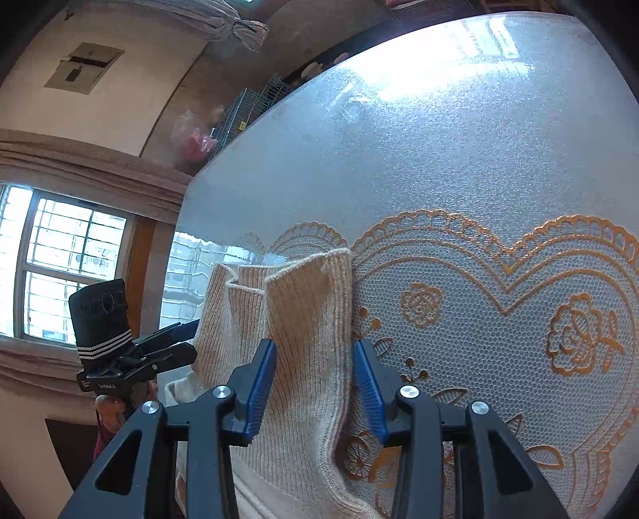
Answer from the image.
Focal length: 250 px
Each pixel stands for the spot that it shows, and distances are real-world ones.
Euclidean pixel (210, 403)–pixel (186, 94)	91.1 in
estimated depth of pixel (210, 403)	2.7 in
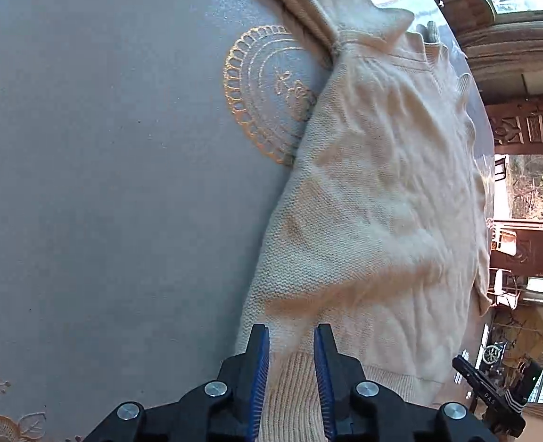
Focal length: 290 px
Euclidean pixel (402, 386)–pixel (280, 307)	8.1 in
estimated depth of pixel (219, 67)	5.4 in
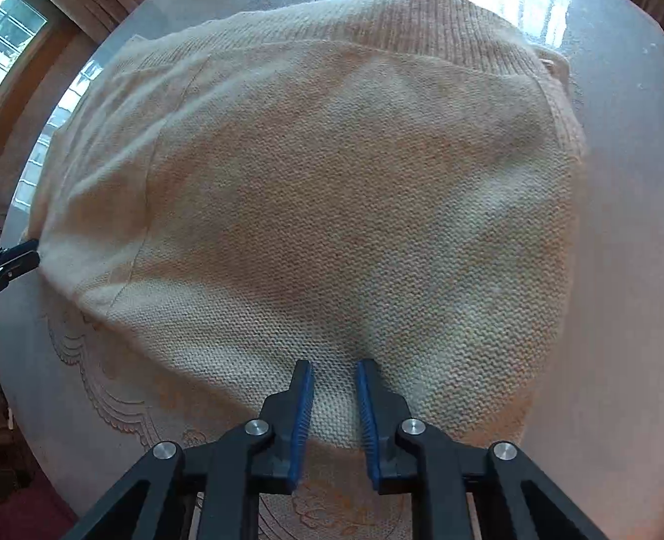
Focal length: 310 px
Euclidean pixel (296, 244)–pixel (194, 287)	2.2 in
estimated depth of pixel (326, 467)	4.4 in
